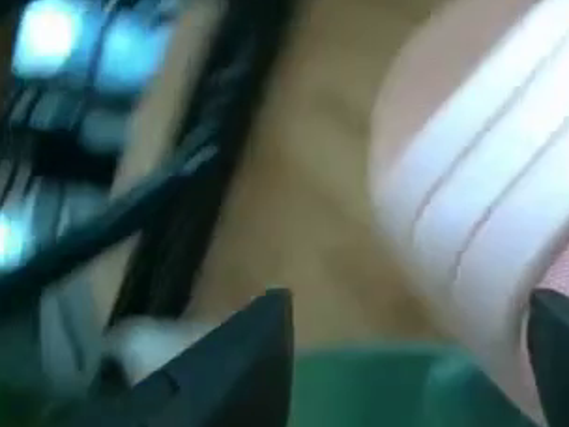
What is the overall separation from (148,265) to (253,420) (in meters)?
0.375

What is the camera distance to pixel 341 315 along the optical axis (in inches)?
12.65

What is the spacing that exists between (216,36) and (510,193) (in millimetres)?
333

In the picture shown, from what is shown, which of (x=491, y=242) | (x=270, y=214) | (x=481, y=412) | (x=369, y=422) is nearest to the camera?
(x=491, y=242)

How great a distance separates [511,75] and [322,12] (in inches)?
9.67

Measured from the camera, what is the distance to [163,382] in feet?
0.243

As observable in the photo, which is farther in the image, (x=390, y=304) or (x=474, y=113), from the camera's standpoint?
(x=390, y=304)

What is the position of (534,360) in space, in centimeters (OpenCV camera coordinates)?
(4.1, 2.4, 9.6)

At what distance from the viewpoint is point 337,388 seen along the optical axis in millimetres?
272

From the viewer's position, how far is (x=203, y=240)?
1.442 ft

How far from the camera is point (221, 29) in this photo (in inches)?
16.48

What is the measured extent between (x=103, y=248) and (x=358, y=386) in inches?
8.95

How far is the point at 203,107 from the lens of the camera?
427 mm

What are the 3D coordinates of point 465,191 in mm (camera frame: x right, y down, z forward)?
(41, -5, 134)

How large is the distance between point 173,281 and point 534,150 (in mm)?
352

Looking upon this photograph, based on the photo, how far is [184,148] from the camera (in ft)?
1.433

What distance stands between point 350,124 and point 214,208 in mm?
138

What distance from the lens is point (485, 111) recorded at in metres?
0.140

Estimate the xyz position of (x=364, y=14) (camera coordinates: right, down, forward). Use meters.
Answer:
(0.045, -0.111, 0.337)

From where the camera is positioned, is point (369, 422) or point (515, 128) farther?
point (369, 422)

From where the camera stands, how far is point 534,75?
0.136 metres

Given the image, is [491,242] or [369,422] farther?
[369,422]

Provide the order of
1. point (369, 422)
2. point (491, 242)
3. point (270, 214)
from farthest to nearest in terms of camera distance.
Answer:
point (270, 214), point (369, 422), point (491, 242)
